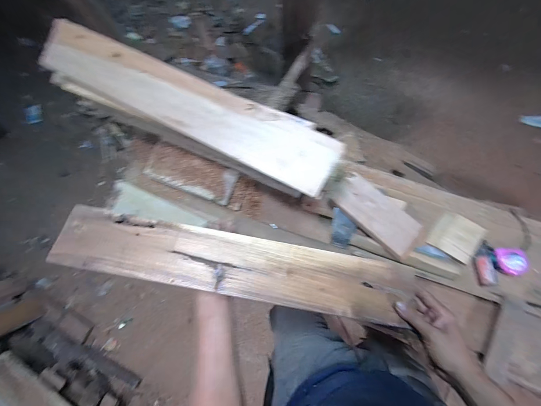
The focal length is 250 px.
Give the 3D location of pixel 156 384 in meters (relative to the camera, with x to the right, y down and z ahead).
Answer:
(-0.623, 0.988, 1.337)

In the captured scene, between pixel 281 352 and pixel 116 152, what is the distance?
1.472 metres

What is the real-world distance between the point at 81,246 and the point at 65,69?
417 mm

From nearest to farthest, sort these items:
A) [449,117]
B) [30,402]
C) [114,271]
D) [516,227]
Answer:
[114,271]
[516,227]
[30,402]
[449,117]

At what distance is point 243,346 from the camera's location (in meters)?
1.288

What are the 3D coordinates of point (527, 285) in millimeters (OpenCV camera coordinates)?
(665, 213, 636)

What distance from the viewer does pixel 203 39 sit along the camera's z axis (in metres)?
1.515

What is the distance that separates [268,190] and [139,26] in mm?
1592

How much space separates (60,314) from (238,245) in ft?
5.294

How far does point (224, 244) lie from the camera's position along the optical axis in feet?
1.447

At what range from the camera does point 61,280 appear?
144.9cm

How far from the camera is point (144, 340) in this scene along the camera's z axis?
136.7cm

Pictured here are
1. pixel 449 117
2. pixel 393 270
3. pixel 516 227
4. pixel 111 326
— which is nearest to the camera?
pixel 393 270

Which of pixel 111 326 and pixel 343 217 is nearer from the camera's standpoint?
pixel 343 217

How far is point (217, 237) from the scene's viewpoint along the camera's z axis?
1.460ft

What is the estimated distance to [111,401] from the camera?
3.966 ft

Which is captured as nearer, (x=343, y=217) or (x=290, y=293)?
(x=290, y=293)

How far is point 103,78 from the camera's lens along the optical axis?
1.698 feet

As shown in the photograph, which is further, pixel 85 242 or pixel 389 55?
pixel 389 55

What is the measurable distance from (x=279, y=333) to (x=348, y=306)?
342 millimetres

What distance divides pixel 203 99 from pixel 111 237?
0.301m

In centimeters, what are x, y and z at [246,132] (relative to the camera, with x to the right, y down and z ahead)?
(-4.5, -13.2, 46.2)

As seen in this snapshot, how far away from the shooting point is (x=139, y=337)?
4.487 ft
